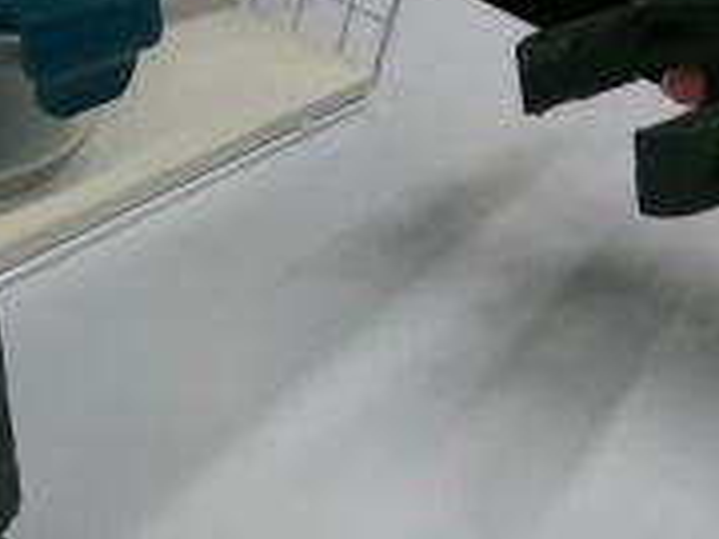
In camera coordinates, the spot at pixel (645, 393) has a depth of 29.1 centimetres.
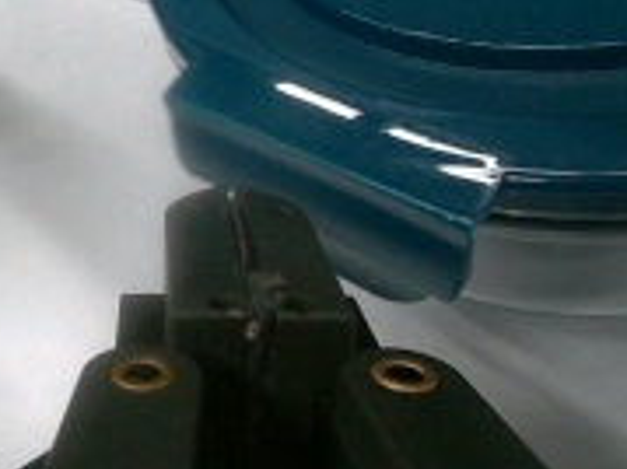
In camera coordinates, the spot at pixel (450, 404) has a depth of 7.3 centimetres.
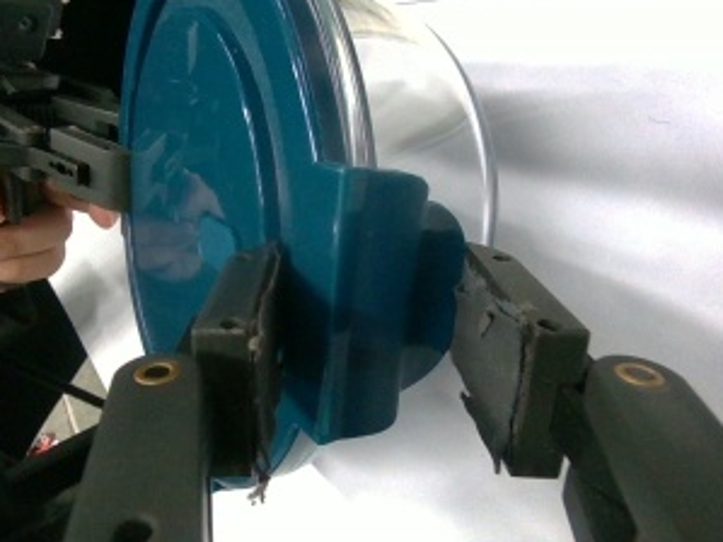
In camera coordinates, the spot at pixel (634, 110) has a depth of 17.3 centimetres.
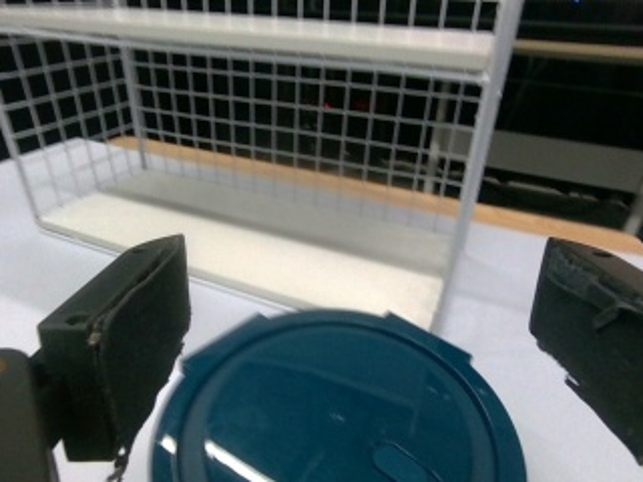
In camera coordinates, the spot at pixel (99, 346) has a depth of 6.2 centimetres.
